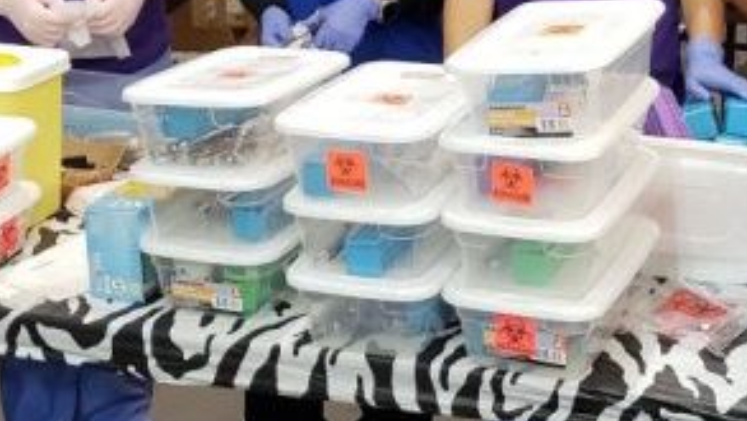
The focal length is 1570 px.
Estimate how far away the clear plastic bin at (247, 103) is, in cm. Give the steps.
Endpoints: (134, 130), (349, 66)
Actual size ≈ 26.7 cm
Size in pixels = √((349 - 134)² + (130 - 66)²) = 224 px
Depth = focal length · actual size / size in pixels = 1570 · 26.7 / 224 = 187.1 cm
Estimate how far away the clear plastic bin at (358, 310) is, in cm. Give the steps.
Endpoints: (294, 301), (448, 307)
Actual size ≈ 17.7 cm
Size in pixels = √((448 - 294)² + (307 - 301)²) = 154 px
Depth = focal length · actual size / size in pixels = 1570 · 17.7 / 154 = 180.4 cm
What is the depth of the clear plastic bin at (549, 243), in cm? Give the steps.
Endpoints: (456, 270), (650, 216)
Actual size ≈ 22.2 cm
Size in pixels = √((650 - 456)² + (270 - 216)²) = 201 px
Depth = focal length · actual size / size in pixels = 1570 · 22.2 / 201 = 173.4 cm
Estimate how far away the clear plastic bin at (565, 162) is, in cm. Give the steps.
Endpoints: (447, 137), (657, 94)
Actual size ≈ 23.5 cm
Size in pixels = √((657 - 447)² + (137 - 94)²) = 214 px
Depth = focal length · actual size / size in pixels = 1570 · 23.5 / 214 = 172.4 cm
